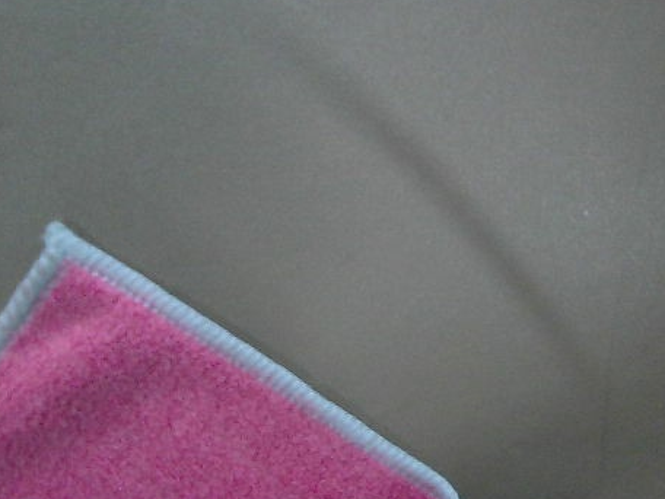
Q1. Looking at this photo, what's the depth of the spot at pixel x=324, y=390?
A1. 7.4 inches

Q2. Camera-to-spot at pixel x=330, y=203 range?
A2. 7.1 inches

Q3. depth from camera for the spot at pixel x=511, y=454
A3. 7.6 inches

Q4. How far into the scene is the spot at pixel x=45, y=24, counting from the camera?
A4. 6.8 inches

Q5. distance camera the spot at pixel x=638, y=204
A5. 7.2 inches

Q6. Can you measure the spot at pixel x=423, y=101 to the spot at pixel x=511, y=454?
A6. 4.1 inches

